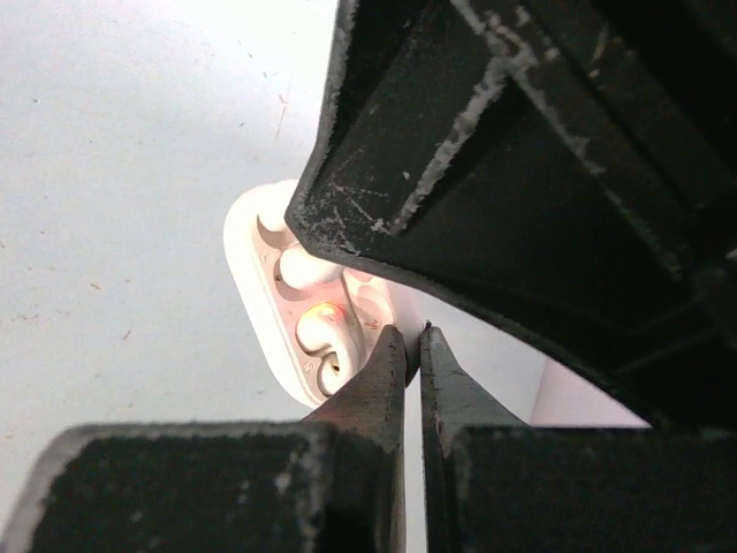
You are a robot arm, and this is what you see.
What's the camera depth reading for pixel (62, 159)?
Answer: about 30.6 cm
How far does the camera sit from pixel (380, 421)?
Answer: about 7.8 cm
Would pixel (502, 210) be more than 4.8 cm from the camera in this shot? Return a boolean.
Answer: true
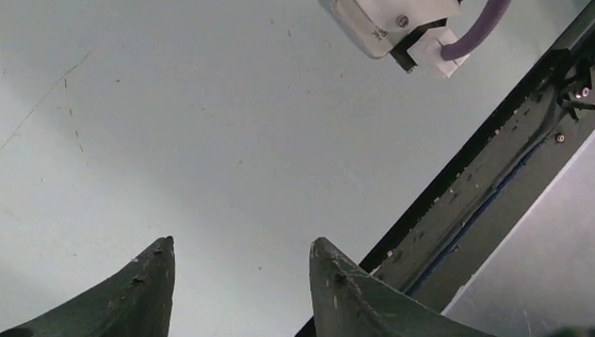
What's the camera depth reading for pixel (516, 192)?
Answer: about 55.6 cm
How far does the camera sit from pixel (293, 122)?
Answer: about 39.6 cm
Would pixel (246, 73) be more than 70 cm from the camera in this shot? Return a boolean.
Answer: false
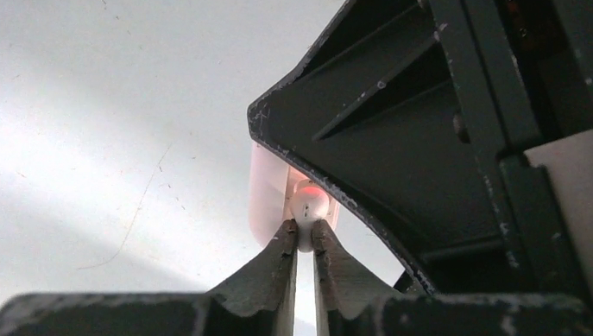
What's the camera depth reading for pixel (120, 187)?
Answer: about 37.8 cm
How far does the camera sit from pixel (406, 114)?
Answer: about 8.7 cm
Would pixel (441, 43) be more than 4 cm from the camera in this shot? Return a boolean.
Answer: true
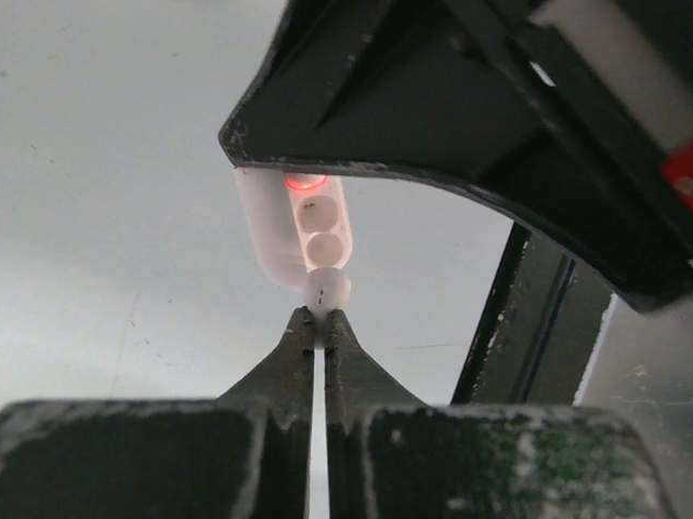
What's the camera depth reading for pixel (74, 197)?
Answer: about 35.9 cm
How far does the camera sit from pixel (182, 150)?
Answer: about 37.8 cm
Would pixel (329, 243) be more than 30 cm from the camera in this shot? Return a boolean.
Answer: false
